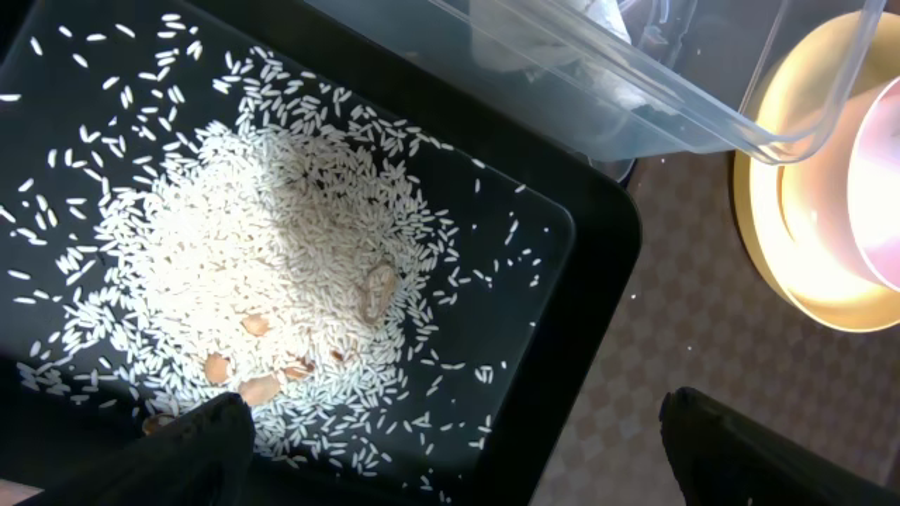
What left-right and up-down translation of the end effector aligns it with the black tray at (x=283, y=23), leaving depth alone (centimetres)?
6.8 cm left, 7.5 cm up
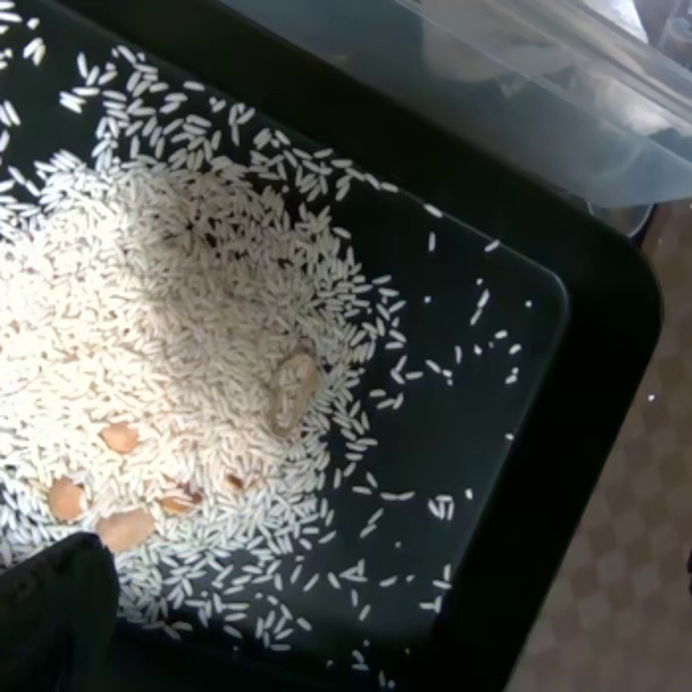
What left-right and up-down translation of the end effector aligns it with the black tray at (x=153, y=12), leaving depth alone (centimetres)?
6.9 cm left, 7.5 cm up
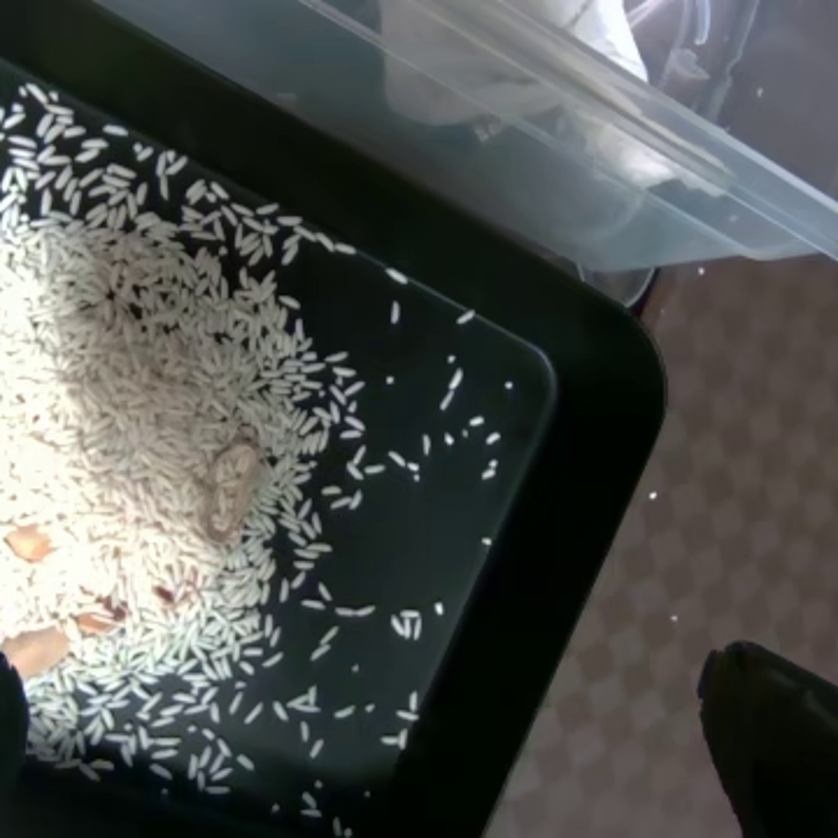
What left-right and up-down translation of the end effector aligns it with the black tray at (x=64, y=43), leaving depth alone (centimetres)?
7.1 cm left, 7.4 cm up
